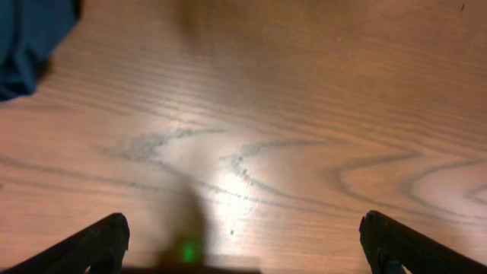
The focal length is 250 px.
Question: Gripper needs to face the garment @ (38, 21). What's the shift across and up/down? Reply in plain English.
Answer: 140 mm to the left and 70 mm up in the gripper's frame.

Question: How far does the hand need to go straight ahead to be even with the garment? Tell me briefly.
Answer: About 113 mm along the axis.

